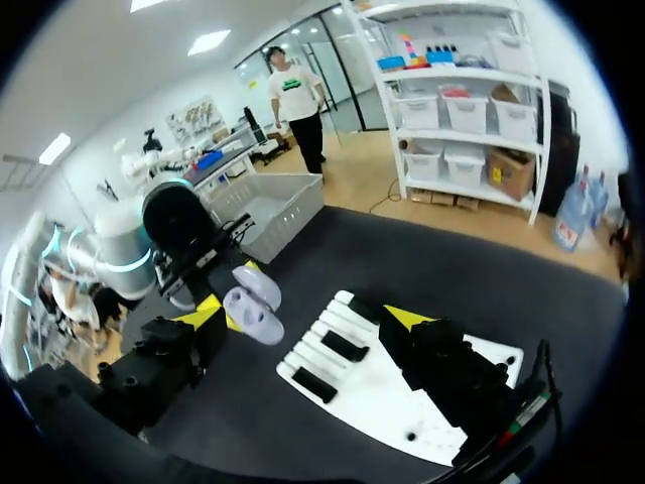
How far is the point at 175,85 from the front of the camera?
288.3 cm

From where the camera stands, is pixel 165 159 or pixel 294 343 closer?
pixel 294 343

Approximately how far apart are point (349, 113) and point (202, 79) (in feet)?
10.437

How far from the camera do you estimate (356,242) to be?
0.395 metres

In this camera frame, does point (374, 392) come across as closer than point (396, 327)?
No

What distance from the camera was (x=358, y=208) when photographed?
1.760m

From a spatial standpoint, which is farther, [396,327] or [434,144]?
[434,144]

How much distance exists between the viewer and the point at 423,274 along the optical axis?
289 millimetres

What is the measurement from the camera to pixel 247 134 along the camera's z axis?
3602mm

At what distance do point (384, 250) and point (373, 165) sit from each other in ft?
6.955

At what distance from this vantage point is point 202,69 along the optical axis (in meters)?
3.059

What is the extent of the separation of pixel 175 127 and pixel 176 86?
3.138 ft

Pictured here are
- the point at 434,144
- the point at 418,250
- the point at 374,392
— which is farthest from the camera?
the point at 434,144

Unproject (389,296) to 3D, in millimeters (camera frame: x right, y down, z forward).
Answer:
(115, 90, 286)

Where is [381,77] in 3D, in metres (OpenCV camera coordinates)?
(0.462, -1.022, 1.044)

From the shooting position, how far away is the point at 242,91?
12.379 ft

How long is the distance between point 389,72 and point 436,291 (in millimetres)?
1397

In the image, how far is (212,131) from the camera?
12.178 feet

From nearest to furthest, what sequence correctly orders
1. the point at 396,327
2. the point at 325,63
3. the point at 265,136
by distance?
the point at 396,327, the point at 325,63, the point at 265,136

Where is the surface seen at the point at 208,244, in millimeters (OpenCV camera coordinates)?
(-106, 10, 205)

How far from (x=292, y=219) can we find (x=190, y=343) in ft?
1.298

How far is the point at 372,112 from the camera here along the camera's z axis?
299.3 cm

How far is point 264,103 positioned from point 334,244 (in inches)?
181.43
